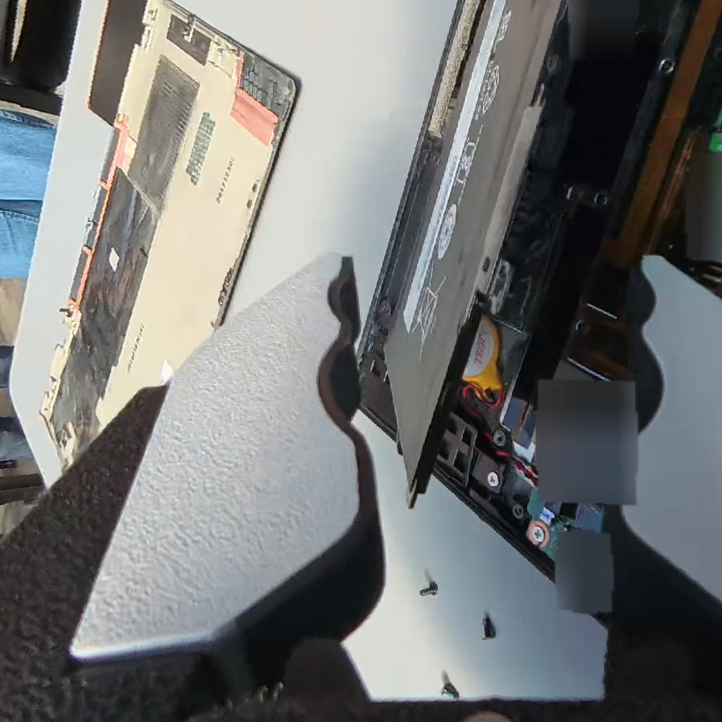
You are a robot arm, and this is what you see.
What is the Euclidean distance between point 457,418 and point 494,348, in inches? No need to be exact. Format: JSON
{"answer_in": 1}
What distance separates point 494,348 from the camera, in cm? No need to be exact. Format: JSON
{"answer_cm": 18}
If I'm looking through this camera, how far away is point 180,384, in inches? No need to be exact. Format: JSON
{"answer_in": 4}
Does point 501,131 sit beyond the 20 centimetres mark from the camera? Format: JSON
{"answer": false}
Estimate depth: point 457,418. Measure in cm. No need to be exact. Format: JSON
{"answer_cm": 19}
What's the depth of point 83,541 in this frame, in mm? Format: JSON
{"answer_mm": 79}
